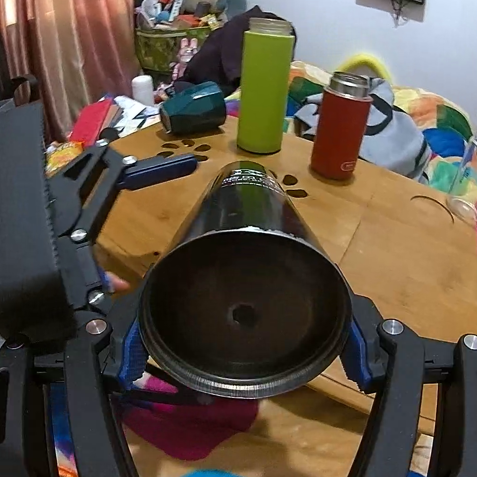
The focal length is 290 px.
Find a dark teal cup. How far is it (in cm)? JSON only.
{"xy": [196, 112], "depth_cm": 40.6}
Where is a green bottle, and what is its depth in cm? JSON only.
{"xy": [264, 91], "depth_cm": 34.9}
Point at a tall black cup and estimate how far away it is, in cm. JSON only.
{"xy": [247, 261], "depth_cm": 9.9}
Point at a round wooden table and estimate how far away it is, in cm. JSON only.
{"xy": [403, 261], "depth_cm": 24.6}
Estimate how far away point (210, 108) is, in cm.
41.1
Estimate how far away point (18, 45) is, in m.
1.163
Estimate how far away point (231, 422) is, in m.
0.171
